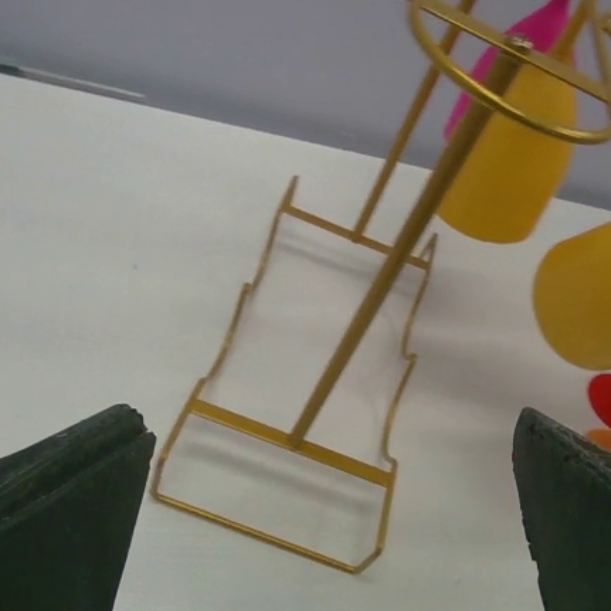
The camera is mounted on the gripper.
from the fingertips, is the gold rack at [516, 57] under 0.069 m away no
